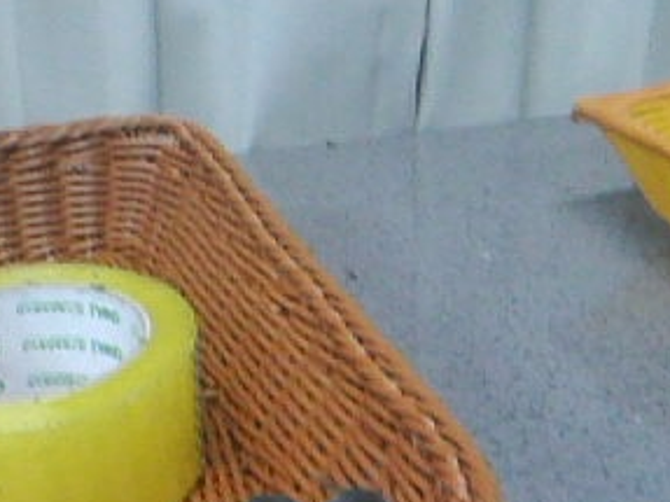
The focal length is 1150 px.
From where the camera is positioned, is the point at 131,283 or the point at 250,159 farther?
the point at 250,159

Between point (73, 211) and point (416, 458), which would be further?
point (73, 211)

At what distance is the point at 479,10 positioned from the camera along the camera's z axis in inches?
28.35

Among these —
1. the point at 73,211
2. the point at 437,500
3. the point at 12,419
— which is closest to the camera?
the point at 437,500

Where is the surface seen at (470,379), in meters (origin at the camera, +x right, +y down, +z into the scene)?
(0.055, 0.052, 0.466)

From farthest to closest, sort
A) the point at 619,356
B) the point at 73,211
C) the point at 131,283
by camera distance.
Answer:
the point at 73,211
the point at 619,356
the point at 131,283

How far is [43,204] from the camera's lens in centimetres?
53.0

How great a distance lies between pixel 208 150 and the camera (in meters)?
0.51

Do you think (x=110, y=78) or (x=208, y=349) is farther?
(x=110, y=78)

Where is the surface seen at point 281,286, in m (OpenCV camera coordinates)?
(-0.019, 0.012, 0.407)

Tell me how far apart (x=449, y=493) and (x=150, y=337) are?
0.12m

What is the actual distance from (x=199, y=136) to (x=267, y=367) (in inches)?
6.34

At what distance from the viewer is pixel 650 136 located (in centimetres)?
53.1

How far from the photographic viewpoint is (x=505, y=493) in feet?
1.30

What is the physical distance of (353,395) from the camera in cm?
34.9

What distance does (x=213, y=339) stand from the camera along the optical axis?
440 millimetres

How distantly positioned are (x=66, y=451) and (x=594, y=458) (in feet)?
0.64

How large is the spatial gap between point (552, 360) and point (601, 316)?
49 millimetres

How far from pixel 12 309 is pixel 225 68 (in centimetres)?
33.7

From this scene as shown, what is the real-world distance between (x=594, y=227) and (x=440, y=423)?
317mm

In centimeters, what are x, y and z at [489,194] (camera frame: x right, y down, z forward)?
(8.6, -3.1, 64.8)

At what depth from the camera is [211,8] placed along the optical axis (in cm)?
69.1

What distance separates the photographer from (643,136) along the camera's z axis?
0.53 m
